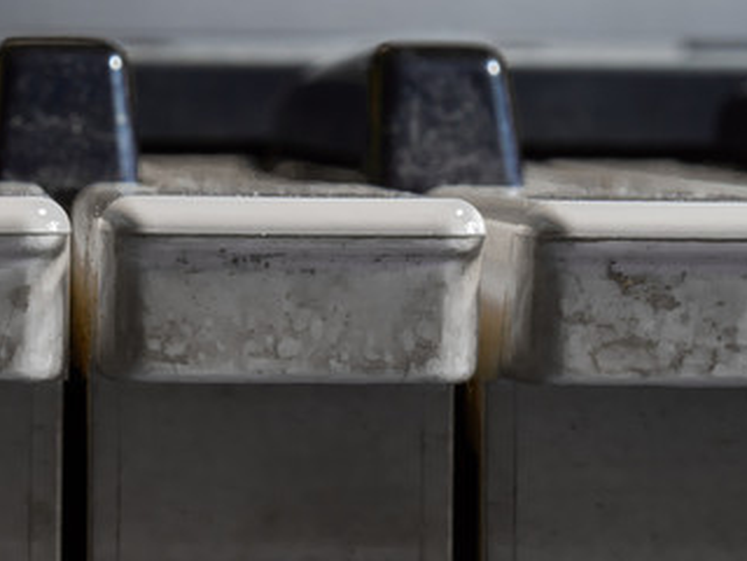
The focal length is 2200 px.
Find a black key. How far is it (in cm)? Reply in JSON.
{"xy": [412, 118], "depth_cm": 17.1}
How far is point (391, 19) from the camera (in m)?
0.22
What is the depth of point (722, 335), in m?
0.13
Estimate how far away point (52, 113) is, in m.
0.17
